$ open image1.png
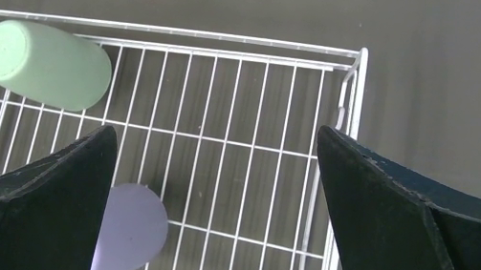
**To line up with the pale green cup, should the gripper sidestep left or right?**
left

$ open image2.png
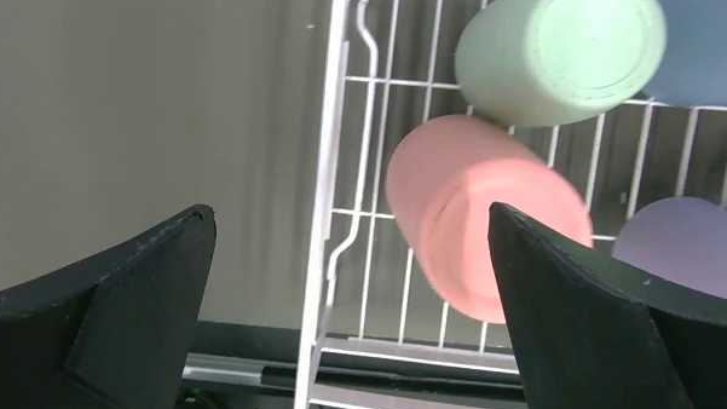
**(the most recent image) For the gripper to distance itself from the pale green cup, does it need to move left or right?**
left

